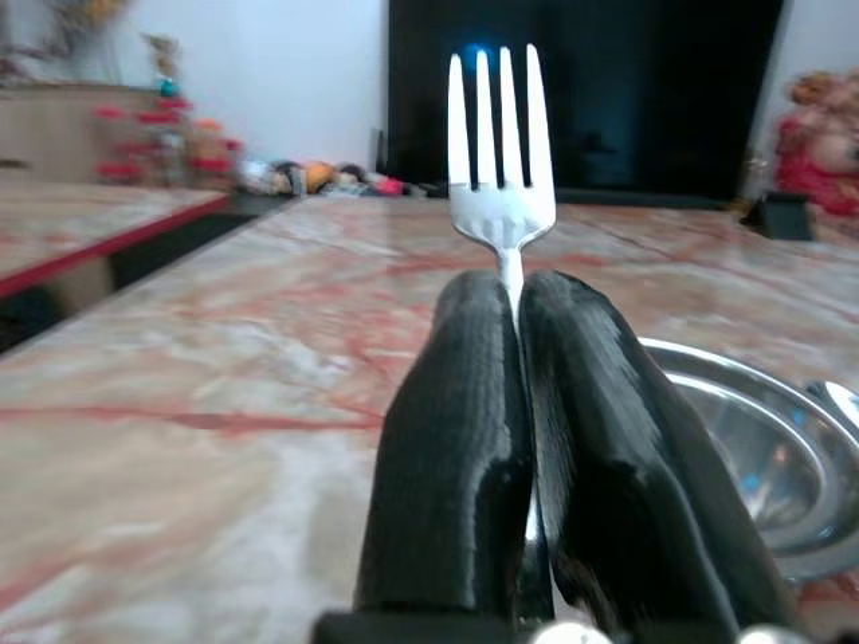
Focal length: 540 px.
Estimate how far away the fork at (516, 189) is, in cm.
12.3
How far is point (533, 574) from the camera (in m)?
0.071
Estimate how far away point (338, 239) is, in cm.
74.8
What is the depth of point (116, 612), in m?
0.202
